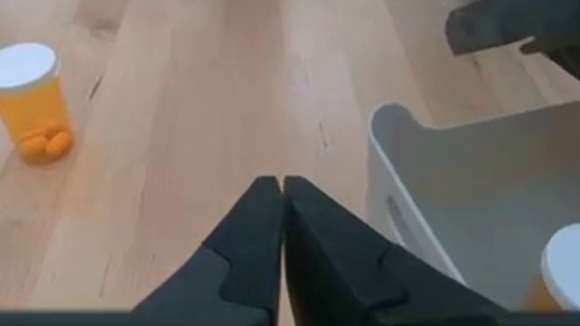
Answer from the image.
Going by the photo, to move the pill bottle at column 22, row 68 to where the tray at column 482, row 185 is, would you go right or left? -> Right
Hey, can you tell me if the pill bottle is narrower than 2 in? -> Yes
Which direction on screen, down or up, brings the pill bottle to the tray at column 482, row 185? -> Down
